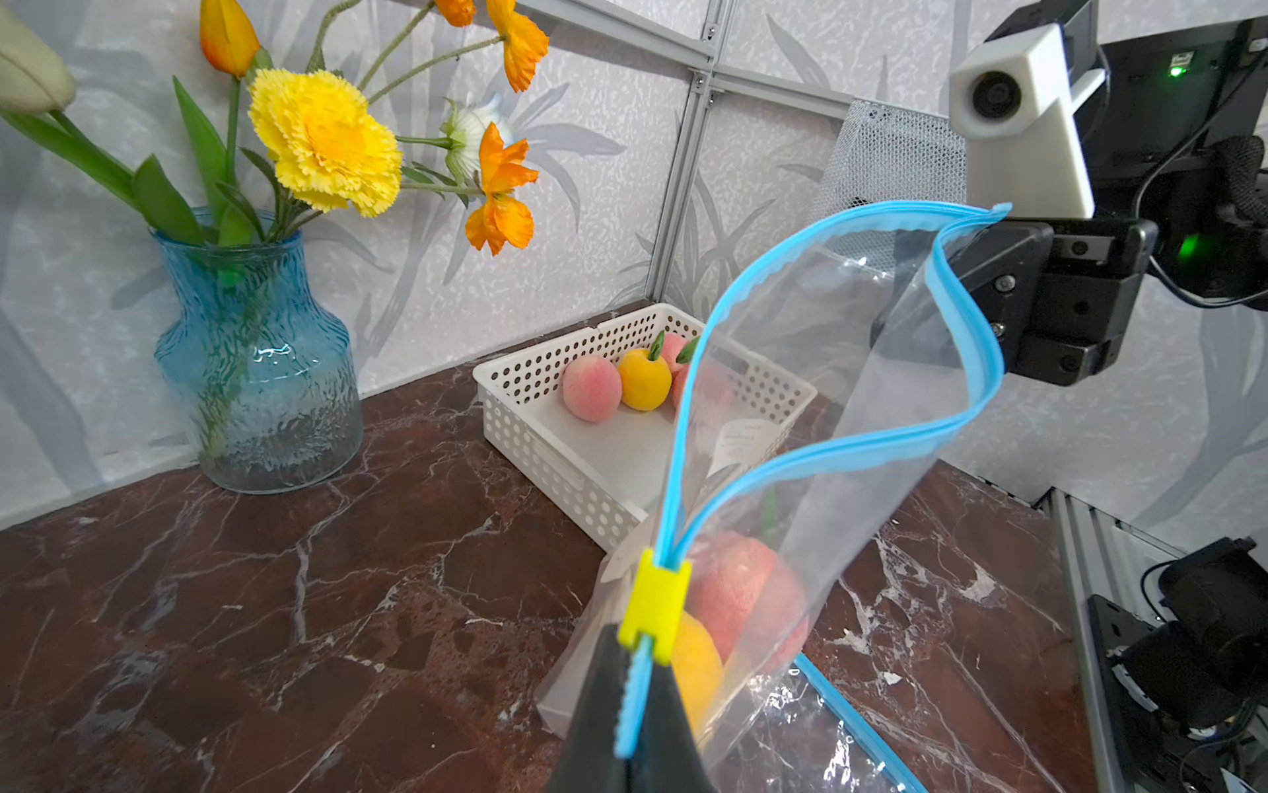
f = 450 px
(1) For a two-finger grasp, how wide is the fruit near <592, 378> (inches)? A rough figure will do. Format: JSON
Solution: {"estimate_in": 3}
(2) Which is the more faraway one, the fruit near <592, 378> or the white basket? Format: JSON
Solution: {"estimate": "fruit"}
